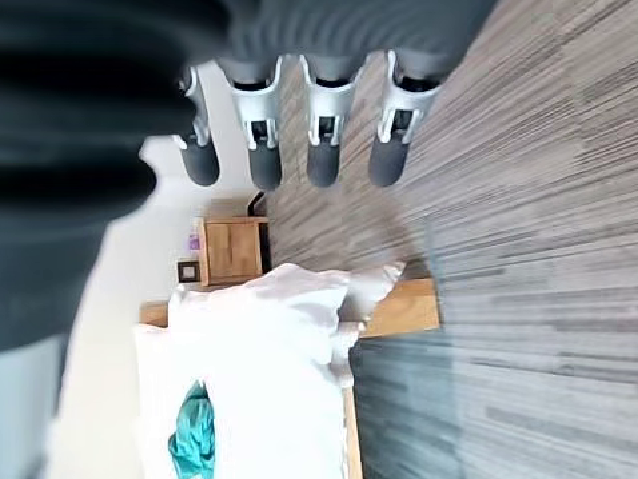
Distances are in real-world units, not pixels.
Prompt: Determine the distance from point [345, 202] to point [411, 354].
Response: 0.550 m

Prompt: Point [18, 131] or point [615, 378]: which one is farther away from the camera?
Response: Point [615, 378]

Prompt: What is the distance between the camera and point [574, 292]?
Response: 0.771 m

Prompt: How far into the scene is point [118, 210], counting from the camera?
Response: 0.077 m

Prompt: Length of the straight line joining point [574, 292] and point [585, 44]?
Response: 0.401 m

